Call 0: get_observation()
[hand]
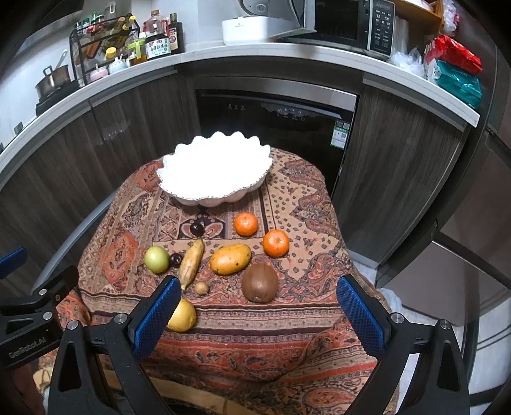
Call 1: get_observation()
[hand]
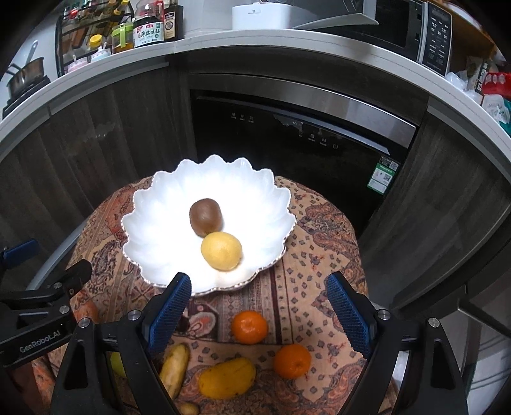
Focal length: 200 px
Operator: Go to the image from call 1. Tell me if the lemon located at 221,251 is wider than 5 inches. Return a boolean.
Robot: false
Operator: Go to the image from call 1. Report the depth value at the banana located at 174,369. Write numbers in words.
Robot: seven inches
